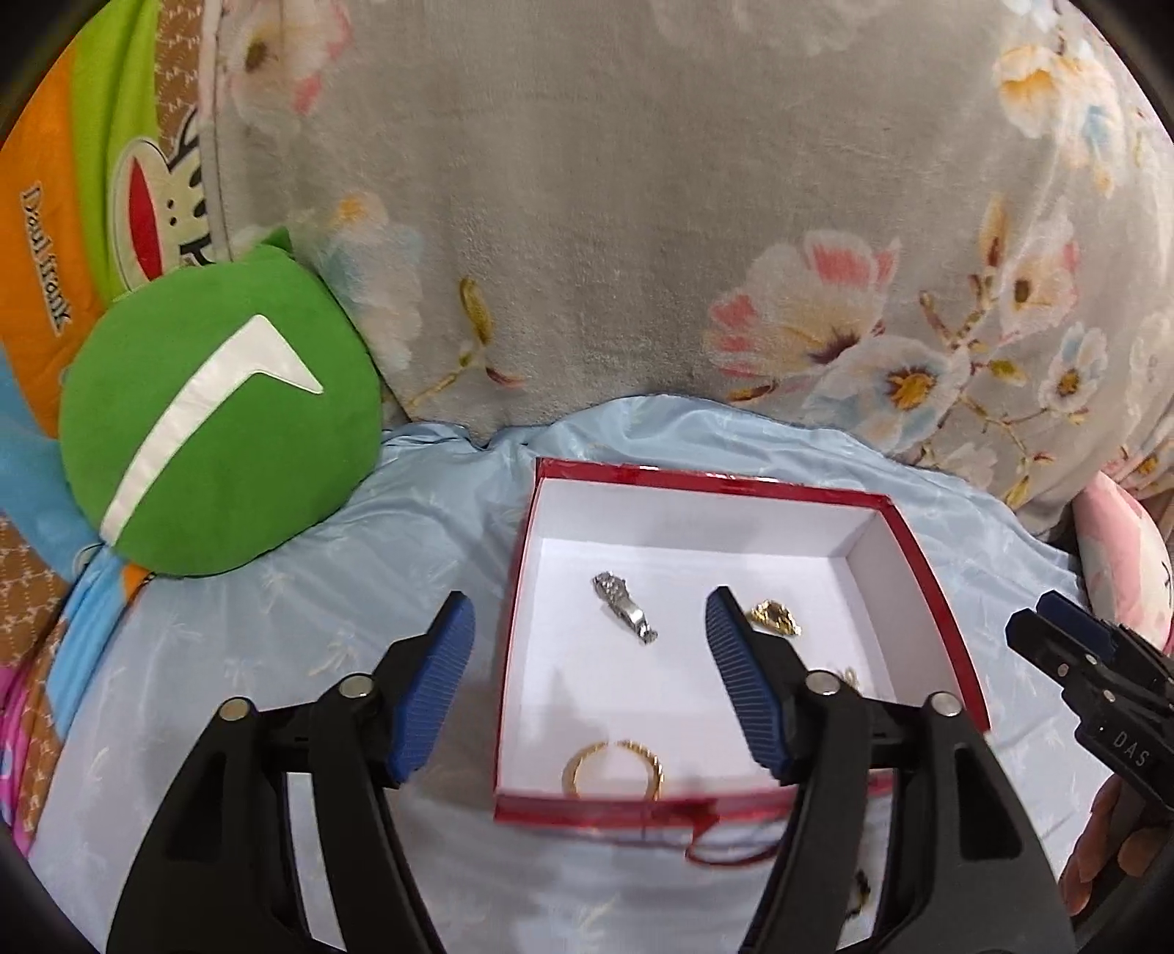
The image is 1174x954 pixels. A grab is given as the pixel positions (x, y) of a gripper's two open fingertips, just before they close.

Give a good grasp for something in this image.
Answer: [[602, 617], [643, 597]]

